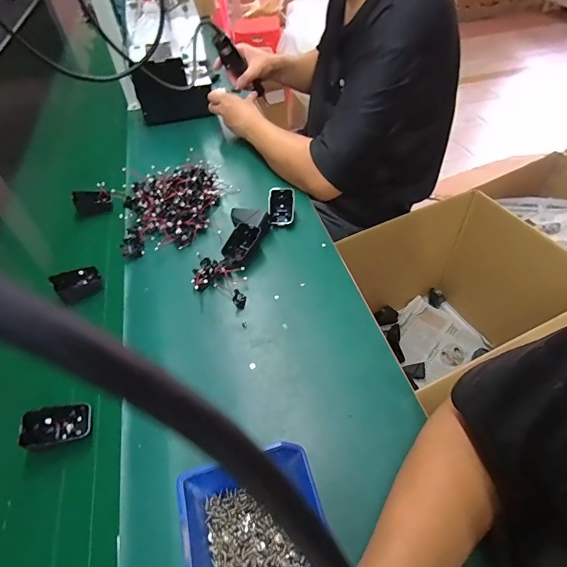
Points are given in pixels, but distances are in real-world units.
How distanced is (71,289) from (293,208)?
390 millimetres

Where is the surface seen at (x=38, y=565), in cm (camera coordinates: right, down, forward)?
(-25.1, 29.0, 38.0)

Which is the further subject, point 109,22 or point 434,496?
point 109,22

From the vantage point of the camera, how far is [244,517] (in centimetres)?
36.5

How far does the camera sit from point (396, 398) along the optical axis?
44.5 cm

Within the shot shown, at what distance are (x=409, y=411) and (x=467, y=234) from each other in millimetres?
696

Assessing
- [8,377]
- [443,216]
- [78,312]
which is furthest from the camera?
[443,216]

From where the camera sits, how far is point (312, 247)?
0.624m

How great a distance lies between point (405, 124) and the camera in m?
0.777

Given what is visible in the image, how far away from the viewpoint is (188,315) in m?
0.548

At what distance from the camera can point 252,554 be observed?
1.127 feet

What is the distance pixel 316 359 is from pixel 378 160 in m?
0.513

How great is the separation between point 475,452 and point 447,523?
0.061 meters

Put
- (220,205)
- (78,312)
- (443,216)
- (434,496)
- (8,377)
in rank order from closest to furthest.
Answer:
(434,496), (8,377), (78,312), (220,205), (443,216)

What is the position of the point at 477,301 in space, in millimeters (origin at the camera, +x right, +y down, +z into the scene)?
(531, 49, 1014)

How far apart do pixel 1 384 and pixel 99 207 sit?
1.259 feet

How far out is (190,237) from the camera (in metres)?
0.646

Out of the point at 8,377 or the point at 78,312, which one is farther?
the point at 78,312

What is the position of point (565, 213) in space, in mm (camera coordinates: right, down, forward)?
(1041, -260, 1365)

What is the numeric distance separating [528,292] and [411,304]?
0.335 meters

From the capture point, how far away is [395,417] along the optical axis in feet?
1.423

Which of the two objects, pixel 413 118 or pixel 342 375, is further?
pixel 413 118

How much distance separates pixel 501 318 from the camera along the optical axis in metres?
0.968
